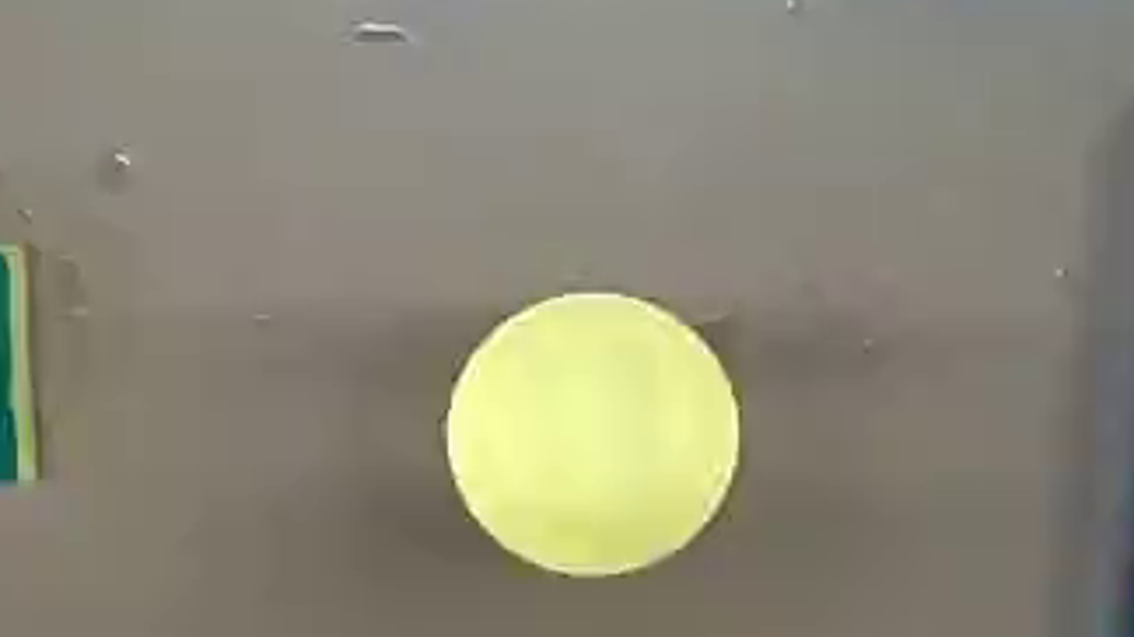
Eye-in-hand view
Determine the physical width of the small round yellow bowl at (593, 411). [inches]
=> 4.7 in
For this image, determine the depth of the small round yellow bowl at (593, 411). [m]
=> 0.559 m
